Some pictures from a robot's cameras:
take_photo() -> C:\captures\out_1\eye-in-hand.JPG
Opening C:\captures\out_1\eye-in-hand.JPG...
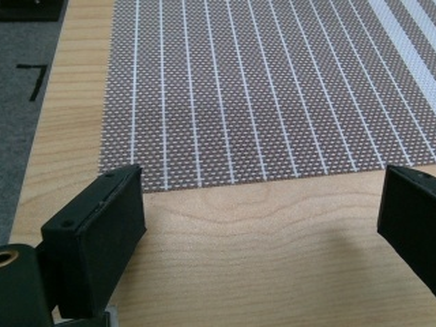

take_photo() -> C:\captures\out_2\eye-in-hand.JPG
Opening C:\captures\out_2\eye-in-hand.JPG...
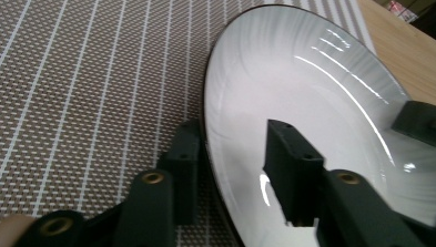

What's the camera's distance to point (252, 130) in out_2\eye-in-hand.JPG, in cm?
Point (252, 130) in out_2\eye-in-hand.JPG appears at a camera distance of 12.0 cm.
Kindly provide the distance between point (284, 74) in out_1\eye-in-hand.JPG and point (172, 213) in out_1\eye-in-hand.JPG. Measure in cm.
The segment joining point (284, 74) in out_1\eye-in-hand.JPG and point (172, 213) in out_1\eye-in-hand.JPG has a length of 8.9 cm.
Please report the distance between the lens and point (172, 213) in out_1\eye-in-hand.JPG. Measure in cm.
The distance between the lens and point (172, 213) in out_1\eye-in-hand.JPG is 11.3 cm.
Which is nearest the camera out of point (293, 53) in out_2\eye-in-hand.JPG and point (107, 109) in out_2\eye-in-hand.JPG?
Between point (107, 109) in out_2\eye-in-hand.JPG and point (293, 53) in out_2\eye-in-hand.JPG, the nearer to the camera turns out to be point (107, 109) in out_2\eye-in-hand.JPG.
